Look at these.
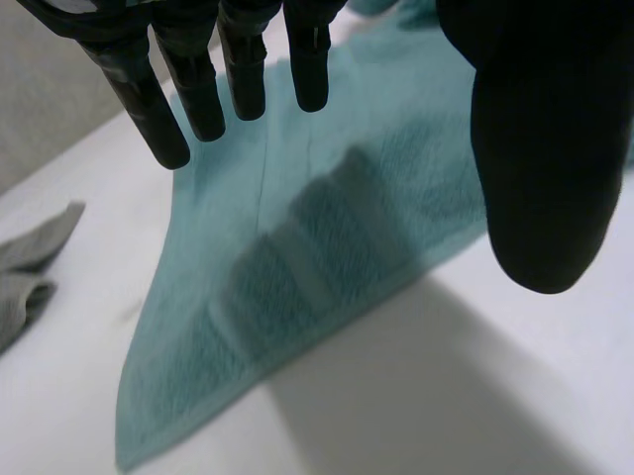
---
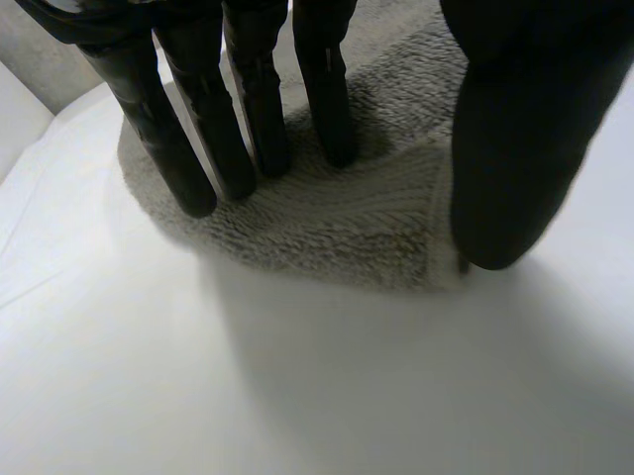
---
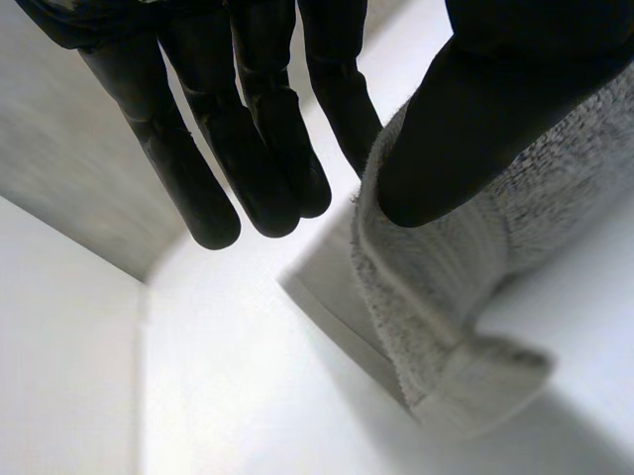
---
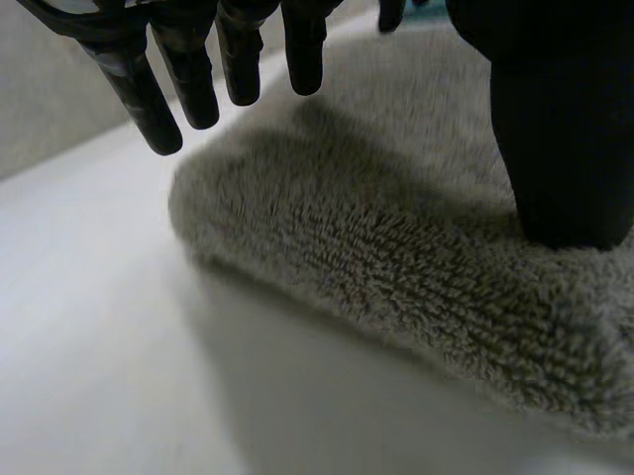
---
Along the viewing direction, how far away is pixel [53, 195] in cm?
Roughly 40.5 cm.
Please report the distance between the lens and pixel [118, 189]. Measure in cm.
Its depth is about 37.4 cm.
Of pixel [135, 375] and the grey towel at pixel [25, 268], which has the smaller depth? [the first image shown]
pixel [135, 375]
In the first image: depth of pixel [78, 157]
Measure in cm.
Roughly 61.5 cm.
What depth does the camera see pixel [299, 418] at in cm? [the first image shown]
It's 17.7 cm away.
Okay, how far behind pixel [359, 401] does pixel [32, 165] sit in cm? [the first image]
Around 50.8 cm deeper.
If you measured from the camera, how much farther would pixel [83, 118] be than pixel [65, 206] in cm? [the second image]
It's 18.5 cm deeper.
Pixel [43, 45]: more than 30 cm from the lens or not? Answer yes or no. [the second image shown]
Yes
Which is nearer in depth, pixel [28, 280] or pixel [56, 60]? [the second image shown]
It looks like pixel [28, 280] is nearer.
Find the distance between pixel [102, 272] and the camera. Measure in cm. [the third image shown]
About 67.0 cm from the camera.
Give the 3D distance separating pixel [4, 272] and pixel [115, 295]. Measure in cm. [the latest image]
They're about 11.8 cm apart.
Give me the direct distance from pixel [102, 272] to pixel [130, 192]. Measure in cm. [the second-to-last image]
Looks like 15.0 cm.
